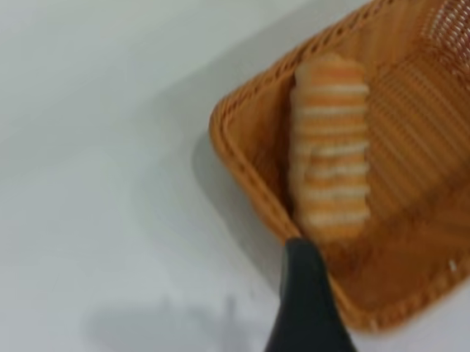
Measured across, the bread at (x=329, y=149) comes to 0.06 m.
The depth of the bread at (x=329, y=149) is 0.39 m.
The estimated length of the bread at (x=329, y=149) is 0.15 m.
